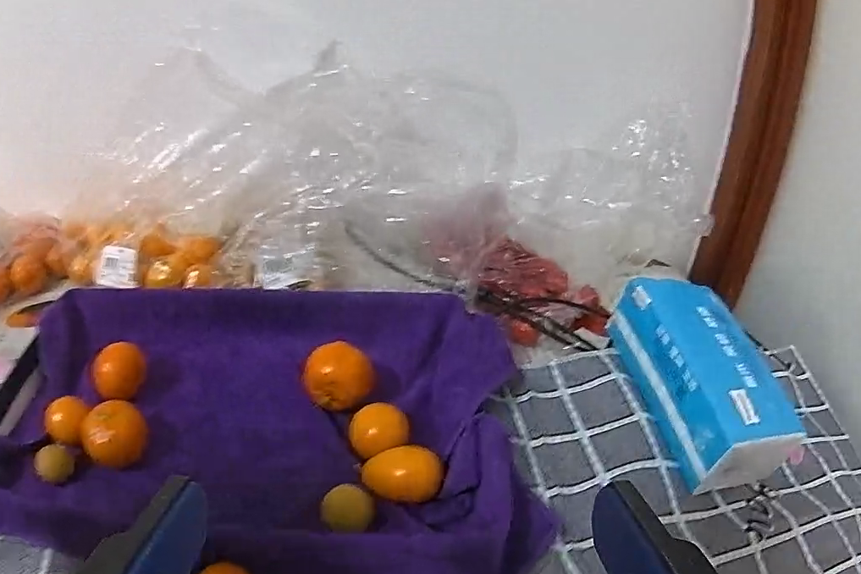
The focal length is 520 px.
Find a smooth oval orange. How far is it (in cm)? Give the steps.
Location: (406, 474)
Edge pixels: (361, 474), (443, 474)
Apparent size = 443 - 361 = 82 px
Physical size: about 4.4 cm
Depth = focal length * physical size / apparent size = 520 * 4.4 / 82 = 27.9 cm
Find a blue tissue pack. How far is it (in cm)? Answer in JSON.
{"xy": [731, 428], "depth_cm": 25.5}
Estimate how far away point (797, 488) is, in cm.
28.8
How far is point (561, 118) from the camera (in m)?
0.47
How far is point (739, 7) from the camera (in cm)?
38.8
